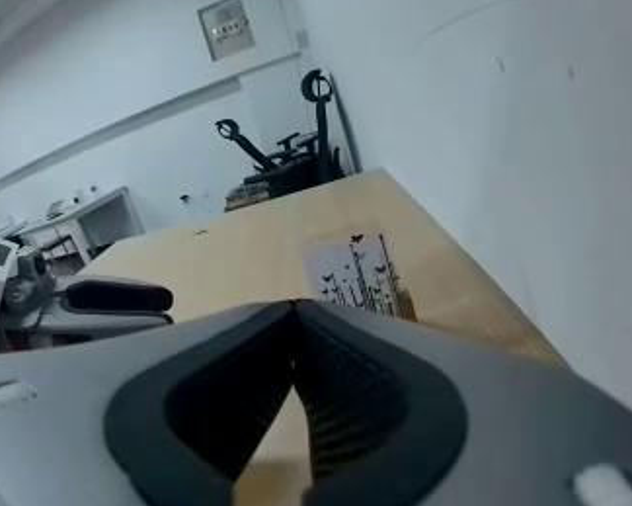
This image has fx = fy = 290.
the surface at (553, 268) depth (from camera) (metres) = 0.220
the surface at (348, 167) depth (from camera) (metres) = 1.961
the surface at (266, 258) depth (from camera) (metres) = 0.603
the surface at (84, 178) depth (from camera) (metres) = 2.892
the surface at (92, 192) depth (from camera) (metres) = 2.987
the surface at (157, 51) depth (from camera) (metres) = 2.156
